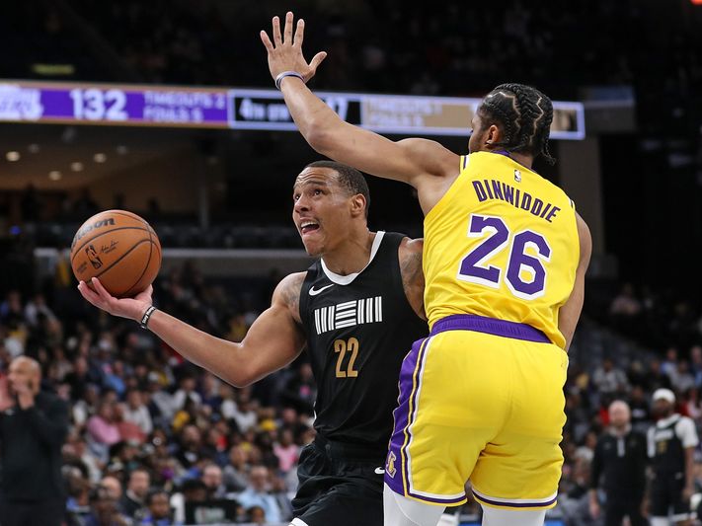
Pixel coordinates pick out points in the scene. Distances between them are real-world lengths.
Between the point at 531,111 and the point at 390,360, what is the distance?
1.06m

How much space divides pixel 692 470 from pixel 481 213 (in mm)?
9117

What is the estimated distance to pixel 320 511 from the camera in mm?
4367

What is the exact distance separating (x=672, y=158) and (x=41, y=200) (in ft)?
46.5

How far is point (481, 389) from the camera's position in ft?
12.4

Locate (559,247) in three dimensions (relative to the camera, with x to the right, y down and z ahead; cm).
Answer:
(69, -5, 404)

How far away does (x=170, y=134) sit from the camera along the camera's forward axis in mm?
23990

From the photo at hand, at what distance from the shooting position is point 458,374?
12.4 ft

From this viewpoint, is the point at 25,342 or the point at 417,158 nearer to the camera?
the point at 417,158

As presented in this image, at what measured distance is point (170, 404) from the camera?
50.5 ft

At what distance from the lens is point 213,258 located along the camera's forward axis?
919 inches

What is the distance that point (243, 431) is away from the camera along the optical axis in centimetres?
1518

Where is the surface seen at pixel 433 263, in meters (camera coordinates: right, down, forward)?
(0.27, 0.00, 4.00)

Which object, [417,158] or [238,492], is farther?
[238,492]

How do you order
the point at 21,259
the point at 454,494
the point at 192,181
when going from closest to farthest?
1. the point at 454,494
2. the point at 21,259
3. the point at 192,181

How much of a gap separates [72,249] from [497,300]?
1.69 meters

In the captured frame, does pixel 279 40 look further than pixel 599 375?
No

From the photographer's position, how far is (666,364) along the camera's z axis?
20.8 meters

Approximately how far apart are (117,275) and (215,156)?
22011mm

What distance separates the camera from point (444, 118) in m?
19.4

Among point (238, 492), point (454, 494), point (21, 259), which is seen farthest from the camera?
point (21, 259)

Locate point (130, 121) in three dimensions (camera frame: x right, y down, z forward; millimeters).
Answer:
(-3240, -2078, 18038)

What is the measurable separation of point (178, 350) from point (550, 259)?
1483 millimetres
